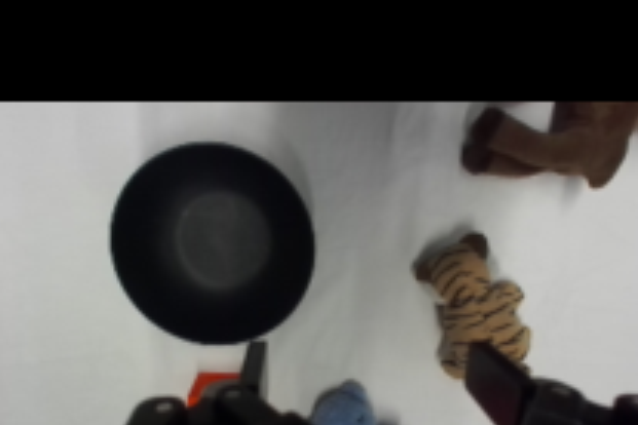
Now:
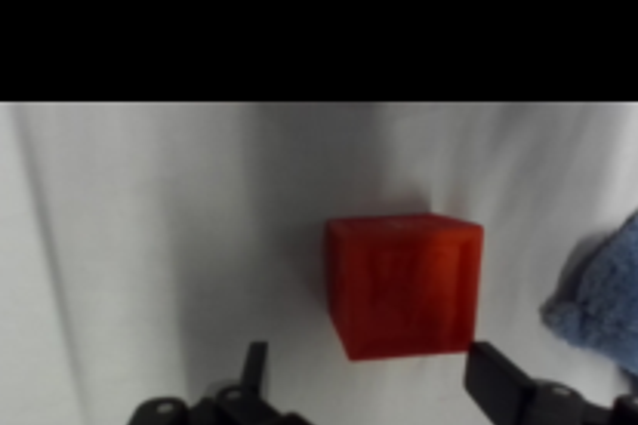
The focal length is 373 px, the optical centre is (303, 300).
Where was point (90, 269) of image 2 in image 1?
[93, 383]
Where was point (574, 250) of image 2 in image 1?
[319, 395]
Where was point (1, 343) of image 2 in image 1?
[49, 410]
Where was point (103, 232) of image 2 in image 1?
[101, 369]
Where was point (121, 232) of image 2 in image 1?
[109, 369]
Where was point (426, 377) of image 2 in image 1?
out of view
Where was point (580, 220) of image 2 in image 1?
[320, 382]
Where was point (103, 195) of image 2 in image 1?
[102, 354]
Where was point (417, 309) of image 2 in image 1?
out of view
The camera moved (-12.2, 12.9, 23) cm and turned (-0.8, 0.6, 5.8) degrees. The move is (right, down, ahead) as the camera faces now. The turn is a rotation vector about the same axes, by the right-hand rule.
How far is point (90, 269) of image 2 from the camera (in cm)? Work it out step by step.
In image 1: (93, 383)
Lens distortion: small
Without the rotation = (93, 383) rotated by (0.8, -0.6, -5.8) degrees = (98, 399)
Shift in y = 399 − 269 = 130 px
Pixels from centre = 399 − 300 = 99 px
Depth = (focal length × move down − pixels from centre × move ahead) / shift = (373 × 12.9 − 99 × 23) / 130 = (4811.7 − 2277) / 130 = 2534.7 / 130 = 19.5 cm
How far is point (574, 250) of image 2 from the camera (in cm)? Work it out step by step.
In image 1: (319, 395)
Lens distortion: small
Without the rotation = (319, 395) rotated by (0.8, -0.6, -5.8) degrees = (324, 388)
Shift in x = 324 − 574 = -250 px
Pixels from centre = 324 − 303 = 21 px
Depth = (focal length × move right − pixels from centre × move ahead) / shift = (373 × (-12.2) − 21 × 23) / (-250) = (-4550.6 − 483) / (-250) = -5033.6 / (-250) = 20.1 cm
